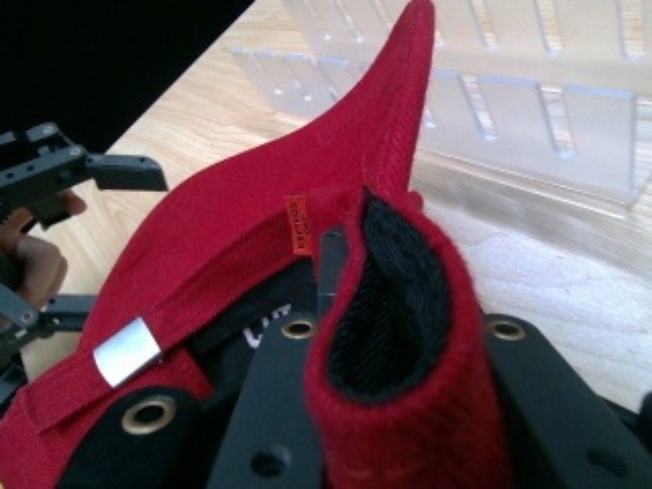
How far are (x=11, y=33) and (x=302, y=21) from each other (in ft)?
1.844

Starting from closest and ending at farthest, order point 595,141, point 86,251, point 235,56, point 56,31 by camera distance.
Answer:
point 595,141, point 235,56, point 86,251, point 56,31

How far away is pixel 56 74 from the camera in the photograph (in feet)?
2.394

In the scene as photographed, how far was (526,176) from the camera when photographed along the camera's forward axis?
232 mm

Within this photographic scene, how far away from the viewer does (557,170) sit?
21.1cm

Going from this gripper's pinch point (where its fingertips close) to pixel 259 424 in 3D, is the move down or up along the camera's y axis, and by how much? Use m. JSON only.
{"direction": "down", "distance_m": 0.018}

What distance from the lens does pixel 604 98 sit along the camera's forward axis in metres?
0.157

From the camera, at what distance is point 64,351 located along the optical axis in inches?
13.85

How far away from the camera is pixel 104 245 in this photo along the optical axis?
0.413 meters

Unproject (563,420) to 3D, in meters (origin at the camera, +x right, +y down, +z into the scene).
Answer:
(0.031, 0.023, 0.057)

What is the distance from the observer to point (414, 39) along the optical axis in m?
0.136

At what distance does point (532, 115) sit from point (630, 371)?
4.37 inches

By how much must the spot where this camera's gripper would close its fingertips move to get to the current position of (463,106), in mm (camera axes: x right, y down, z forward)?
(56, -75, 106)

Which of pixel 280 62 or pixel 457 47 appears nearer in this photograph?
pixel 457 47

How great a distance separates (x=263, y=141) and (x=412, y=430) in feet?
1.148

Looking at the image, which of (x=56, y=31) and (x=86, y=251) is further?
(x=56, y=31)

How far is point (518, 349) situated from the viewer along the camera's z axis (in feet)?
0.241

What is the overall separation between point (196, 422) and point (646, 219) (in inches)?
8.26

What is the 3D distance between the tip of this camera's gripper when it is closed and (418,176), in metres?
0.172

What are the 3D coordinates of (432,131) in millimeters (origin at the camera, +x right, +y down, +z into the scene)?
(62, -66, 256)

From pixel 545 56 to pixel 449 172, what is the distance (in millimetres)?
80

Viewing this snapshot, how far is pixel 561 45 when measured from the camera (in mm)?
228

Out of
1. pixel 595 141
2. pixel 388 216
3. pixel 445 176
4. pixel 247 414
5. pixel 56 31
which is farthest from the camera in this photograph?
pixel 56 31

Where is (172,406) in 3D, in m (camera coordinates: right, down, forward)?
(-0.022, 0.023, 0.064)

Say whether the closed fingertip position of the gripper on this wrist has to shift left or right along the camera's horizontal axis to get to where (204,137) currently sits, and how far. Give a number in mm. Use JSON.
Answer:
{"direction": "left", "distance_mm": 129}

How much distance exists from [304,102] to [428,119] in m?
0.125

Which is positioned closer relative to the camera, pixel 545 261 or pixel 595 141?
pixel 595 141
